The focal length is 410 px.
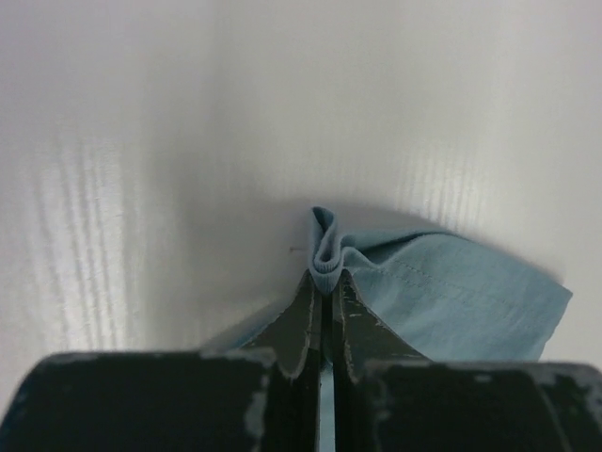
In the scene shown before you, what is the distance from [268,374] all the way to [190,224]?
10.0 centimetres

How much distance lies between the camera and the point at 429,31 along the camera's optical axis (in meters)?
0.131

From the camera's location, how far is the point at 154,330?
13.5cm

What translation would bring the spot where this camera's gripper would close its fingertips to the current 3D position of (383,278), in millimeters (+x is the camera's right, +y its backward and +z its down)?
(21, -2, 1)

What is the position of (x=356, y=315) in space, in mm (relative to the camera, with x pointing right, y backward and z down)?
(13, -97, 22)

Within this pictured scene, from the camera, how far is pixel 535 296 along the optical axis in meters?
0.174

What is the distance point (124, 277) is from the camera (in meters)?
0.128

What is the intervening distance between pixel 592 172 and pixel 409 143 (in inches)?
3.68

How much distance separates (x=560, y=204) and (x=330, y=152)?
0.357 ft

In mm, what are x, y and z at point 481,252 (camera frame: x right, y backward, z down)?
(73, -159, 11)

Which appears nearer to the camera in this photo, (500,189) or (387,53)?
(387,53)

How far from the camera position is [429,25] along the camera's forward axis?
0.428ft

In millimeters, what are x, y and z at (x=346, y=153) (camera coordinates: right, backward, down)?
(15, -136, -24)

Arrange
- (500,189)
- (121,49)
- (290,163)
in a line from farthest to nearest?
(500,189), (290,163), (121,49)

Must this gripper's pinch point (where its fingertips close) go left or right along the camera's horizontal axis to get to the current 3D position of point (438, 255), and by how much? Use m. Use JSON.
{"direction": "right", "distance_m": 0.043}

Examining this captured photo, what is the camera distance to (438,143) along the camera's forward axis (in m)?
0.144

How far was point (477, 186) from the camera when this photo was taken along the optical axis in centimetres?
15.4

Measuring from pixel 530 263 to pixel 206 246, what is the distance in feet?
0.454

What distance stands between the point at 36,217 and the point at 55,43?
0.152 ft

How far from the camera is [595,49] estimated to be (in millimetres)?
150

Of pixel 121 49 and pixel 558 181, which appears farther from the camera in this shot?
pixel 558 181

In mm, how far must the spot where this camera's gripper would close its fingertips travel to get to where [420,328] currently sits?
47

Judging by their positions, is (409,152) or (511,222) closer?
(409,152)

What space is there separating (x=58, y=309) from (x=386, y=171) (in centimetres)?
11.2

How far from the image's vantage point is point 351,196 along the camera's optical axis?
0.141m

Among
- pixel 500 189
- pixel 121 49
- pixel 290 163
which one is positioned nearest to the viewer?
pixel 121 49

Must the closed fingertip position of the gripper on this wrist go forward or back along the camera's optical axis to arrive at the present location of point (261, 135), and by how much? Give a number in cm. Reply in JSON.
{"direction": "back", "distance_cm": 2.2}
